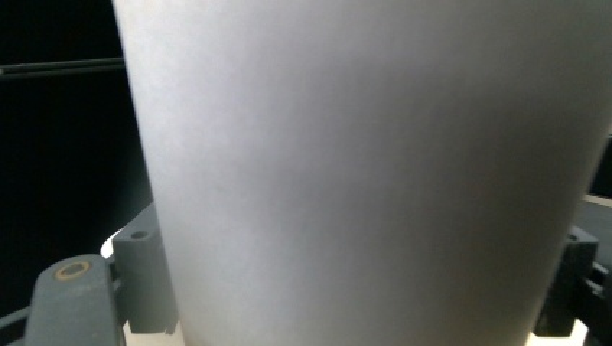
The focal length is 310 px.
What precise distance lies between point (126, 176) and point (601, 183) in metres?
1.419

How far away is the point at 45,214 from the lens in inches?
38.50

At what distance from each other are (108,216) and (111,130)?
31.1 cm

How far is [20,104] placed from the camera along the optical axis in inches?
36.14

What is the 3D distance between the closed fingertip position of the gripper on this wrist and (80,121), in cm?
120.8

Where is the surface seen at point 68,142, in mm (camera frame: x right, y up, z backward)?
(-771, 100, -1014)

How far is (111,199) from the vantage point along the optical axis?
1126 mm

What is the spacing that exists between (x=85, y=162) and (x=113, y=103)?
0.227 metres

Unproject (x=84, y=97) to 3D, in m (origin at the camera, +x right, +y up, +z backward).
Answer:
(-0.739, 0.252, -1.041)

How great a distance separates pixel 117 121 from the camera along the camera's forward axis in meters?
1.122

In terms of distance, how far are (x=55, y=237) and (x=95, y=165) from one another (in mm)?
259

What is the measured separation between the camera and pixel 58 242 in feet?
3.309

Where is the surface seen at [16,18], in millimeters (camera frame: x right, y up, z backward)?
(-827, 443, -897)

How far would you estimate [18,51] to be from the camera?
907mm

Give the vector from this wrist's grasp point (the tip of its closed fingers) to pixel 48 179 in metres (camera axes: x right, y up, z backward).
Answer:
(-0.817, -0.015, -0.866)

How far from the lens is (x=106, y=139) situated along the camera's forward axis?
1099 millimetres

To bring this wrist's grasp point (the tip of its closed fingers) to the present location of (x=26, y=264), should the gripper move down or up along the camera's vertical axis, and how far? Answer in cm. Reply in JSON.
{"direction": "down", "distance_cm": 27.4}

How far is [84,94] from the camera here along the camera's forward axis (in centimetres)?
104.0

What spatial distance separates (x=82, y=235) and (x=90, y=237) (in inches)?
0.93

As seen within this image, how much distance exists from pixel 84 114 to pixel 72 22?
0.292 meters

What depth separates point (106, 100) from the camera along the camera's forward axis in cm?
109.1
